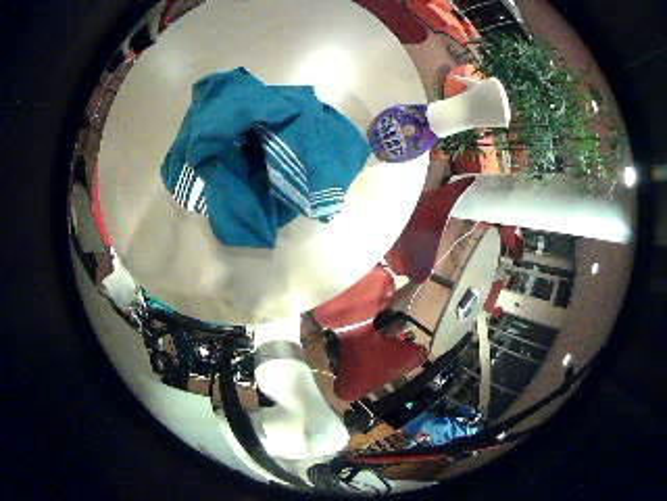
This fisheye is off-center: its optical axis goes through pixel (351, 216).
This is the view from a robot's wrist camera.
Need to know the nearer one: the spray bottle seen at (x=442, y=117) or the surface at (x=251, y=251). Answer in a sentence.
Of the surface at (x=251, y=251) and the spray bottle seen at (x=442, y=117), the one nearer the lens is the spray bottle seen at (x=442, y=117).
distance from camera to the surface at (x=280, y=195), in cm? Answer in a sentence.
The z-distance from the camera to the surface at (x=280, y=195) is 18.8 centimetres.
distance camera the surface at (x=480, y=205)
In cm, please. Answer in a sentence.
Seen from the camera, the surface at (x=480, y=205) lies at a depth of 129.4 centimetres.
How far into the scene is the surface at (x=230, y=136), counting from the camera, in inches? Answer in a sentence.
The z-distance from the camera to the surface at (x=230, y=136) is 4.6 inches.
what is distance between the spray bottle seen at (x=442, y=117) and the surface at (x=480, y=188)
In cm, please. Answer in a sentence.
From the spray bottle seen at (x=442, y=117) to the surface at (x=480, y=188) it is 159.9 centimetres.
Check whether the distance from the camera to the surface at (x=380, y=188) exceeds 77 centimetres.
No.
